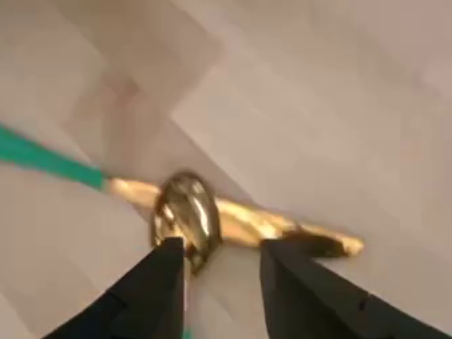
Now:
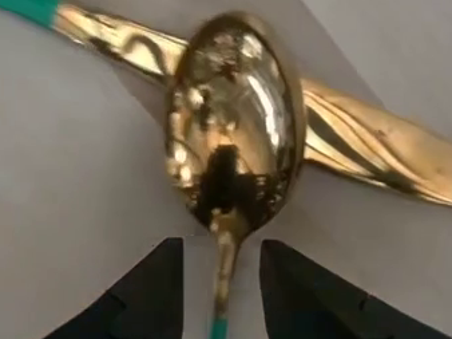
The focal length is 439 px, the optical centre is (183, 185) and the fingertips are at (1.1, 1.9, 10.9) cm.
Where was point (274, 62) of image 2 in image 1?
[205, 190]
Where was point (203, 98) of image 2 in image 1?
[172, 214]
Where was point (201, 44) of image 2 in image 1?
[170, 186]
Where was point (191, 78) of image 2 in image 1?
[164, 207]
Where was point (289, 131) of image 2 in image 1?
[206, 226]
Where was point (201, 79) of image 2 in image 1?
[172, 204]
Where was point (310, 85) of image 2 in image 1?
[224, 201]
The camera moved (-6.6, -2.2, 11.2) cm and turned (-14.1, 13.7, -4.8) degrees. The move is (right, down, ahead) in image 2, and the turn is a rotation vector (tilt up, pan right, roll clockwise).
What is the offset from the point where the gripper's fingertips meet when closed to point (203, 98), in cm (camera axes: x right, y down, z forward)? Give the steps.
Same point in image 1: (172, 214)
Lens distortion: small
With the camera's turn undone = (172, 214) rotated by (14.1, -13.7, 4.8) degrees = (65, 98)
Disparity in x = 65 - 203 = -138 px
Pixels from centre = 65 - 183 = -118 px
Depth = (focal length · move right - pixels from centre · move ahead) / disparity = (439 · (-6.6) - (-118) · 11.2) / (-138) = (-2897.4 - (-1321.6)) / (-138) = -1575.8 / (-138) = 11.4 cm
Right of the camera = (x - centre x) · depth / focal length = (203 - 183) · 11.4 / 439 = 0.5 cm
Down from the camera = (y - centre y) · depth / focal length = (98 - 185) · 11.4 / 439 = -2.3 cm
Offset = (right, down, depth) - fingertips = (0.5, -2.3, 11.4) - (1.1, 1.9, 10.9) = (-0.6, -4.2, 0.5) cm
Between the fingers? no
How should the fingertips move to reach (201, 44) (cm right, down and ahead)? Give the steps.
Same point in image 1: (170, 186)
Lens distortion: small
With the camera's turn undone = (170, 186) rotated by (14.1, -13.7, 4.8) degrees = (64, 67)
Disparity in x = 64 - 201 = -137 px
Pixels from centre = 64 - 183 = -119 px
Depth = (focal length · move right - pixels from centre · move ahead) / disparity = (439 · (-6.6) - (-119) · 11.2) / (-137) = (-2897.4 - (-1332.8)) / (-137) = -1564.6 / (-137) = 11.4 cm
Right of the camera = (x - centre x) · depth / focal length = (201 - 183) · 11.4 / 439 = 0.5 cm
Down from the camera = (y - centre y) · depth / focal length = (44 - 185) · 11.4 / 439 = -3.7 cm
Offset = (right, down, depth) - fingertips = (0.5, -3.7, 11.4) - (1.1, 1.9, 10.9) = (-0.6, -5.6, 0.5) cm
Between the fingers? no
